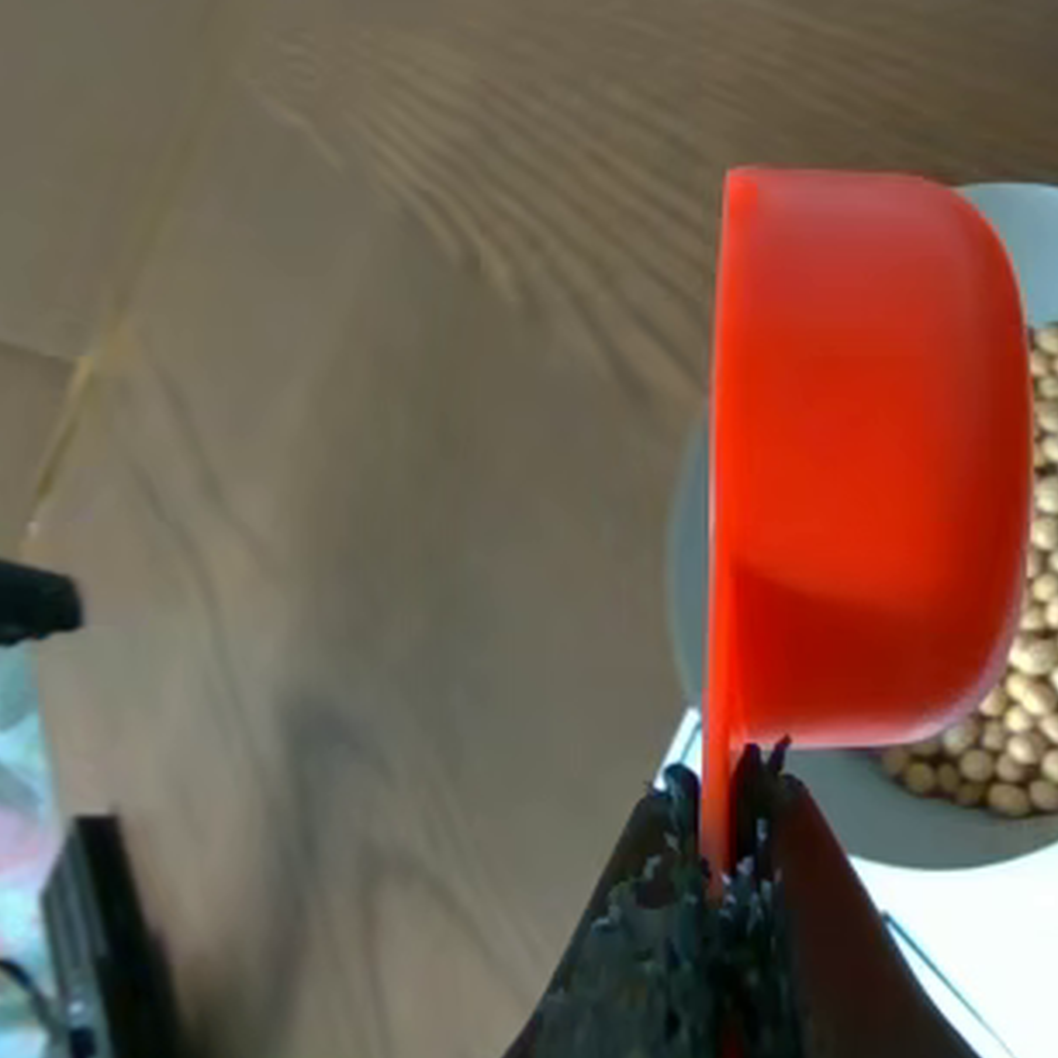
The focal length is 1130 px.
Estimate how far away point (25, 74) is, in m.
0.755
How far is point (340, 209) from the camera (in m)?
0.602
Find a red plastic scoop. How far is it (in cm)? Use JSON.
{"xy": [876, 388], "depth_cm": 9.7}
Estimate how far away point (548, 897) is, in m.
0.362
